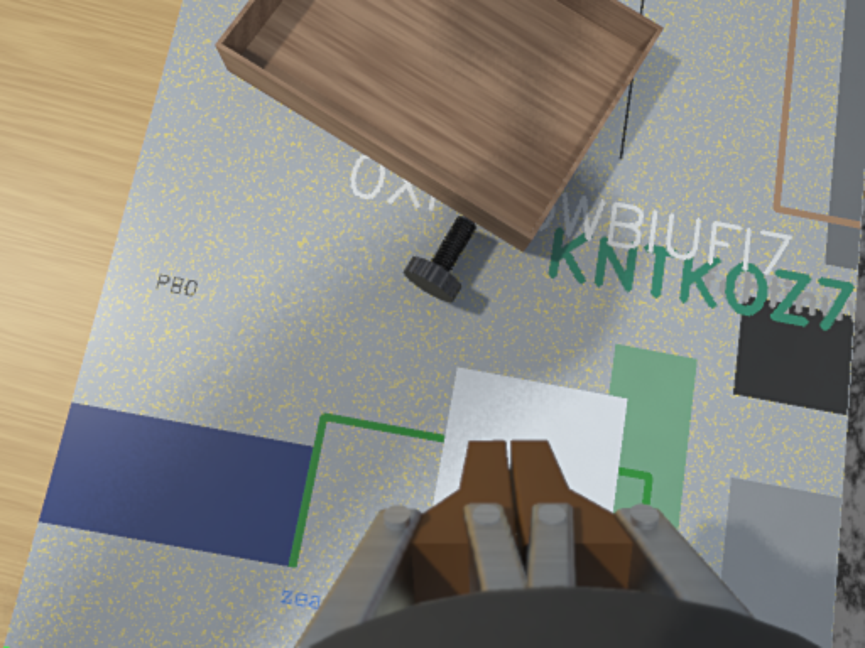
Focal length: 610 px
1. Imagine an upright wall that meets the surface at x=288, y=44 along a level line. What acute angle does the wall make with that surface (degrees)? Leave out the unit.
90
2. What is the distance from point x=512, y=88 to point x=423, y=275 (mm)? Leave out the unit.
104
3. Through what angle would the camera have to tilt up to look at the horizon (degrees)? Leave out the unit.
81
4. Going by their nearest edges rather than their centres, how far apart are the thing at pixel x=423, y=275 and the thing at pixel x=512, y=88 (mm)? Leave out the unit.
5
